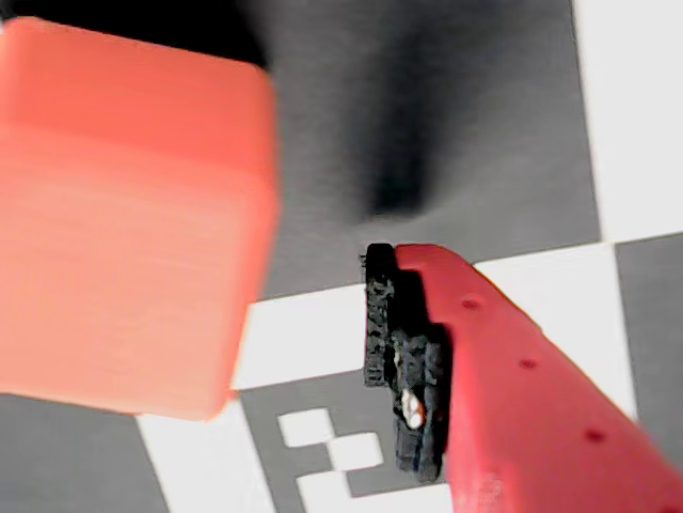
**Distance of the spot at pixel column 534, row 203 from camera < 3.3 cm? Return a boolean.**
False

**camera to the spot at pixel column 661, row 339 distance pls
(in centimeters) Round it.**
About 7 cm.

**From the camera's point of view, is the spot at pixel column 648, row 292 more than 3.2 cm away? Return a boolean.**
True

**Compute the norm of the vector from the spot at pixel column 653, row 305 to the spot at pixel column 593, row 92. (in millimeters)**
About 21 mm.

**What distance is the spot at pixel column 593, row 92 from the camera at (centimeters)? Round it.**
About 6 cm.

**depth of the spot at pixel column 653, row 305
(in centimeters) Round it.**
About 6 cm.

